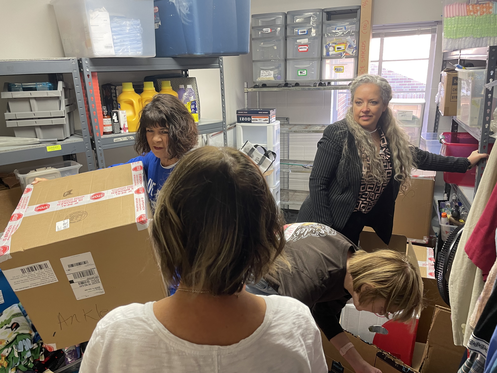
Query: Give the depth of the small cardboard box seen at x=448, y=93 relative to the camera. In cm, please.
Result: Roughly 279.4 centimeters
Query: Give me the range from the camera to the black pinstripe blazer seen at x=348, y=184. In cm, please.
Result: Roughly 229.4 centimeters
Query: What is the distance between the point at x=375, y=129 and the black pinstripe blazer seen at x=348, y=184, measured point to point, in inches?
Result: Roughly 14.5 inches
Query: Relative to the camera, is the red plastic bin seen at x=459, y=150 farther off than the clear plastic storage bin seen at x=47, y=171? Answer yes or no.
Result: Yes
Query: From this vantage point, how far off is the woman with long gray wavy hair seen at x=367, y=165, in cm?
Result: Roughly 227.6 centimeters
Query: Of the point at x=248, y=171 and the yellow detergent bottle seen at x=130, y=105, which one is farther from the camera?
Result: The yellow detergent bottle seen at x=130, y=105
